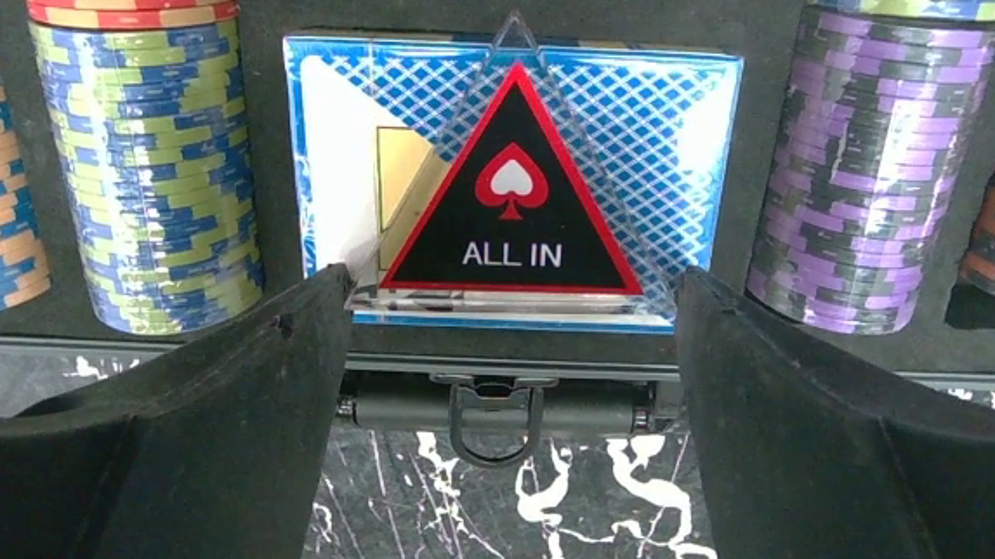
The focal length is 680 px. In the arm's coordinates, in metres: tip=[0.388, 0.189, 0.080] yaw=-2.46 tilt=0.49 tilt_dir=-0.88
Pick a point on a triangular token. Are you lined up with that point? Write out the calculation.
Triangular token: at (511, 223)
Spot straight below the gripper: (511, 284)
Error right in the picture ≈ 0.000 m
Error up in the picture ≈ 0.017 m
Picture right, in the arm's axes = (cos(yaw), sin(yaw)) = (cos(-2.46), sin(-2.46)) = (-0.777, -0.630)
Picture up, in the arm's axes = (-sin(yaw), cos(yaw)) = (0.630, -0.777)
Move = error right * picture right + error up * picture up = 0.000 * (-0.777, -0.630) + 0.017 * (0.630, -0.777) = (0.011, -0.013) m
Target = tip + move = (0.388, 0.189) + (0.011, -0.013) = (0.399, 0.176) m
Length of the move = sqrt(0.011^2 + (-0.013)^2) = 0.017 m
Lined up (within 0.02 m)? 0.017 < 0.02, so yes
